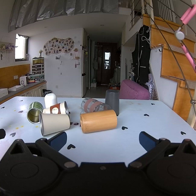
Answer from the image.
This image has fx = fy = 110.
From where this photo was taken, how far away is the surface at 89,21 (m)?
2.052
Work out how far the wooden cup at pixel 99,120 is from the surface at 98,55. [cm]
463.8
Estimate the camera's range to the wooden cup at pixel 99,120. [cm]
36.1
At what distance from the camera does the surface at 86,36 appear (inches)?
116.7
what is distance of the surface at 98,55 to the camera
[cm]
458.3
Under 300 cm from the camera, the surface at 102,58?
nope
